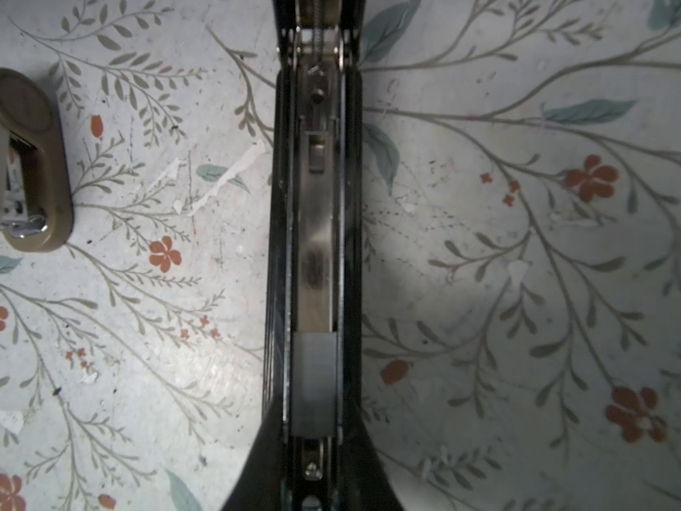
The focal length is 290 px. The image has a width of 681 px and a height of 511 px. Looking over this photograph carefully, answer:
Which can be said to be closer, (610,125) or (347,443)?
(347,443)

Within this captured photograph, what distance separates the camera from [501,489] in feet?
0.357

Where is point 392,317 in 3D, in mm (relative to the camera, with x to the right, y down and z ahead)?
(19, 22, 111)

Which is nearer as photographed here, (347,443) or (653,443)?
(347,443)

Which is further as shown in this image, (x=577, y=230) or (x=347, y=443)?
(x=577, y=230)

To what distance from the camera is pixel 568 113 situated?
0.109 meters

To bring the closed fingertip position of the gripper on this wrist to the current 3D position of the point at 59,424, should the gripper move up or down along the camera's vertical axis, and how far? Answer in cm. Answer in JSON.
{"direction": "down", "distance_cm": 2.1}

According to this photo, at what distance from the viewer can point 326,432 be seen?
8.1cm

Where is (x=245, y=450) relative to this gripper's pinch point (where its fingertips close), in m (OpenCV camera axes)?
(-0.028, 0.024, 0.017)

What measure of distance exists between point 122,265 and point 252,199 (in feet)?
0.206

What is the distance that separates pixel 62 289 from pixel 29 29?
0.376ft

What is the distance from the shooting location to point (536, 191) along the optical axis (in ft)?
0.359

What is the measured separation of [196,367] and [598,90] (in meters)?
0.178

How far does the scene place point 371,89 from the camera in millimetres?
112

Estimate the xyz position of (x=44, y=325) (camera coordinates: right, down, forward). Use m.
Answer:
(-0.132, 0.029, 0.115)

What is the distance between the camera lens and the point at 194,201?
113mm

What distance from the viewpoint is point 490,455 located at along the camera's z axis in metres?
0.109

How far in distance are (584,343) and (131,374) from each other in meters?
0.173

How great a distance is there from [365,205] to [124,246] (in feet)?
0.337

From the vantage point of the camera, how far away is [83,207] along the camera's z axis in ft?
0.378

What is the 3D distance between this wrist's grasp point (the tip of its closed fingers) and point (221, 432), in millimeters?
46

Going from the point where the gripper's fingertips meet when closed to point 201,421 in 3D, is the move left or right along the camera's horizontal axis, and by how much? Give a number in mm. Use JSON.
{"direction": "left", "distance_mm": 46}

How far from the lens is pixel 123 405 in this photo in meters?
0.114

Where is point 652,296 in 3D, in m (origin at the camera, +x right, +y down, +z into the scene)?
(0.104, 0.013, 0.108)

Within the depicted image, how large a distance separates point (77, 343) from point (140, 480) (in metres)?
0.060
